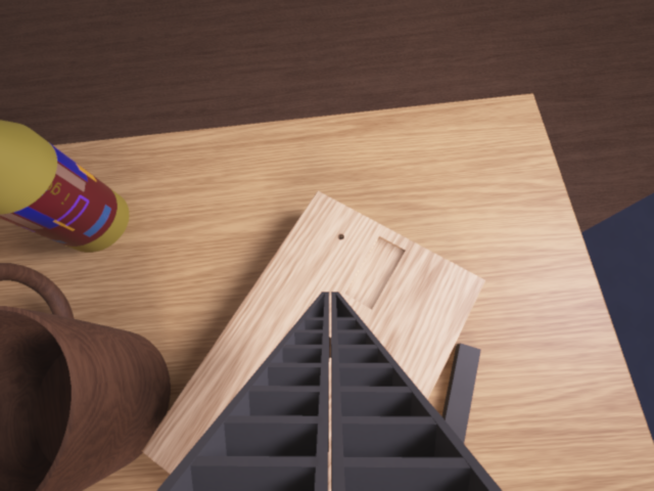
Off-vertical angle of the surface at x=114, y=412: 2°
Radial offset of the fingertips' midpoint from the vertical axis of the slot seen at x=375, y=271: 4 cm
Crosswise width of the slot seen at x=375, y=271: 2 cm
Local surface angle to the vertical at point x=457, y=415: 90°
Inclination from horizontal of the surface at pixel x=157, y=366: 87°
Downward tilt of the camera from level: 71°
